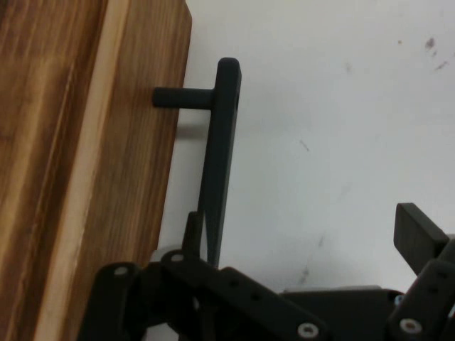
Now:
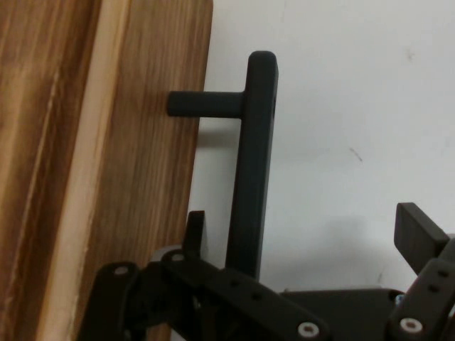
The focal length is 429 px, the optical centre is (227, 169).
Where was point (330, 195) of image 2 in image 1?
[283, 178]
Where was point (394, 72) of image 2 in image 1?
[338, 81]
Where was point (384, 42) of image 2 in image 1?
[330, 57]
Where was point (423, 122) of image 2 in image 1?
[358, 121]
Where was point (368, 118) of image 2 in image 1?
[316, 117]
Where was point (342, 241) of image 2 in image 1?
[291, 215]
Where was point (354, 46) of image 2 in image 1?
[306, 59]
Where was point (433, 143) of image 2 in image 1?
[366, 138]
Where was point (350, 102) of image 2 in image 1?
[301, 104]
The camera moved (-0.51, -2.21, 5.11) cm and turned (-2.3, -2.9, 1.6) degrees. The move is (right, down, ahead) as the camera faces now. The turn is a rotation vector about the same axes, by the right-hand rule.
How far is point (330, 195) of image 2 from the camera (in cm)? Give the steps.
In image 1: (283, 178)
Lens distortion: small
Without the rotation = (283, 178) rotated by (2.3, 2.9, -1.6) degrees = (305, 159)
Parallax in y = 159 − 195 = -36 px
Pixels from centre = 159 − 169 = -10 px
Depth = (focal length × move down − pixels from centre × move ahead) / parallax = (429 × (-2.21) − (-10) × 5.11) / (-36) = (-948.09 − (-51.1)) / (-36) = -896.99 / (-36) = 24.9 cm
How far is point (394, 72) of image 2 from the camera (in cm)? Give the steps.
In image 1: (338, 81)
Lens distortion: small
Without the rotation = (338, 81) rotated by (2.3, 2.9, -1.6) degrees = (360, 58)
Parallax in x = 360 − 394 = -34 px
Pixels from centre = 360 − 227 = 133 px
Depth = (focal length × move right − pixels from centre × move ahead) / parallax = (429 × (-0.51) − 133 × 5.11) / (-34) = (-218.79 − 679.63) / (-34) = -898.42 / (-34) = 26.4 cm
